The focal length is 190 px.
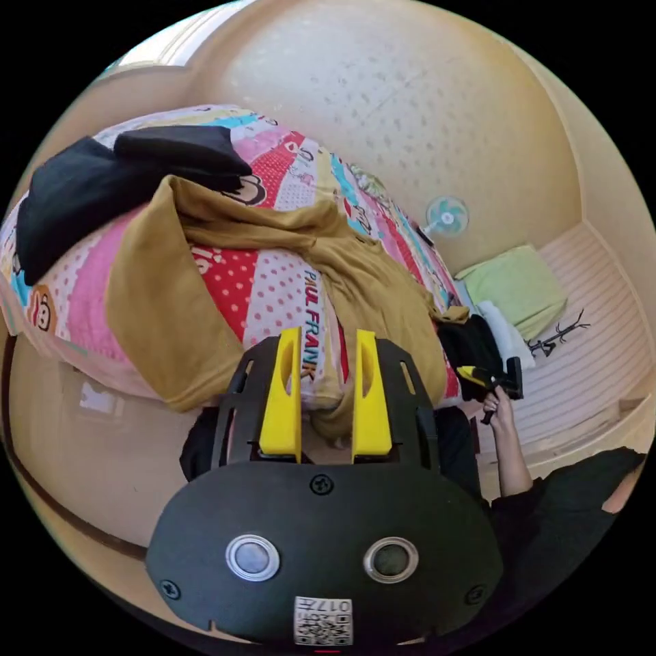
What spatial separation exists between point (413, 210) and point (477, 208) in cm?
73.6

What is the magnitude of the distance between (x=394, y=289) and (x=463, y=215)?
148.6 cm

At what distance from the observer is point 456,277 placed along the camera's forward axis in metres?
2.14

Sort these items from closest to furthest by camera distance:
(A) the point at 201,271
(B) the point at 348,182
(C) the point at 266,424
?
1. (C) the point at 266,424
2. (A) the point at 201,271
3. (B) the point at 348,182

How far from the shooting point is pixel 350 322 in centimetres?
31.8

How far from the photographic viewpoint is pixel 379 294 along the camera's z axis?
0.38 meters

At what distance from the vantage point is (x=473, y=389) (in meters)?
0.57

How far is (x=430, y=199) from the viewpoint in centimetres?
139.8

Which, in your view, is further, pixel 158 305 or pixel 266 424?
pixel 158 305

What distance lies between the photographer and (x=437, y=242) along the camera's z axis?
1.78 meters

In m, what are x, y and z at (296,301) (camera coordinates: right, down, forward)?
(-0.050, -0.051, 0.277)

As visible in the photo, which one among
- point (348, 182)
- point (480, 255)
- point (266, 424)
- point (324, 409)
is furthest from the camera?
point (480, 255)

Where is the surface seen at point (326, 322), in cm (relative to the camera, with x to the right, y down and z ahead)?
(-0.8, -2.1, 29.7)

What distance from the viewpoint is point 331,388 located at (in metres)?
0.28

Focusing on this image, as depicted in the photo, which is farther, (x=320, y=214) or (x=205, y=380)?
(x=320, y=214)

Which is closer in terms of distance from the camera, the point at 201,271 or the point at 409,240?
the point at 201,271

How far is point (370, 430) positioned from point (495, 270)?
9.043ft

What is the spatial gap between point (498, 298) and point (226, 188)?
2559mm

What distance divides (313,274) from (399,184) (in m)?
1.68

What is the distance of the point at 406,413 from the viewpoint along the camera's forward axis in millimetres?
73

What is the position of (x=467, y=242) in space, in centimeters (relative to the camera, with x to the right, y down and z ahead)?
(157.0, -107.8, 173.9)

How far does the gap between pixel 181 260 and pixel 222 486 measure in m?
0.21

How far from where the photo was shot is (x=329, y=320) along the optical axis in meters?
0.30
